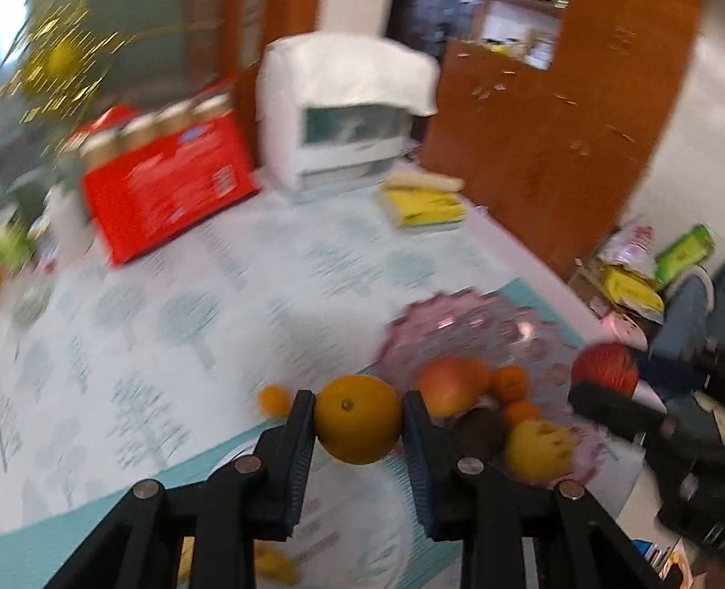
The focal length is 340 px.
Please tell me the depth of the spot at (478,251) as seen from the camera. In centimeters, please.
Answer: 58.2
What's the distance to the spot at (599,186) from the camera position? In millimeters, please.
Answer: 1389
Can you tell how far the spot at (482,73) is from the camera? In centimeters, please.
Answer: 165.3
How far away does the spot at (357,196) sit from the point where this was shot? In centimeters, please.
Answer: 63.7
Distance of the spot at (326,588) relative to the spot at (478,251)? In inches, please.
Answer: 21.7
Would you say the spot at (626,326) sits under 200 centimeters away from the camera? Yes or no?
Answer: yes
